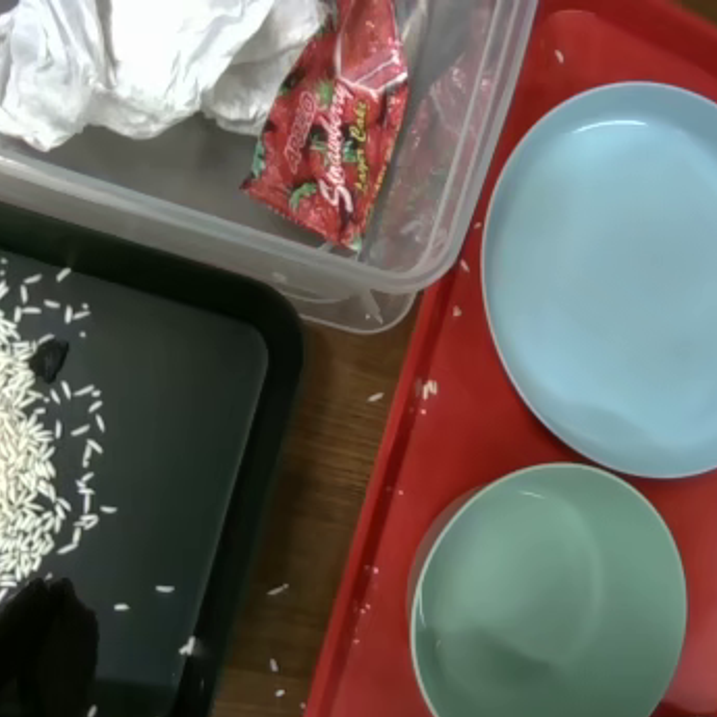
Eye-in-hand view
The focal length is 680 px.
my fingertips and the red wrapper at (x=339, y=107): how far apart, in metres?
That's about 0.232 metres.
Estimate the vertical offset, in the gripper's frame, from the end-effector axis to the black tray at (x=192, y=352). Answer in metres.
The up/down offset of the black tray at (x=192, y=352) from the tool axis, in the gripper's frame, is 0.037 metres down.
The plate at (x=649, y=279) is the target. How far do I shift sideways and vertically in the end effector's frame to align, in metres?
To center the plate at (x=649, y=279) on the tool axis, the gripper moves 0.114 metres to the right and 0.031 metres down.
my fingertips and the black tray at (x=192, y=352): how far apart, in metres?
That's about 0.199 metres.
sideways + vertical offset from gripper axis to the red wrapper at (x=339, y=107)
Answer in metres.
You'd move 0.032 metres to the left and 0.050 metres up.
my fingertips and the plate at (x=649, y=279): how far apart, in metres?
That's about 0.275 metres.
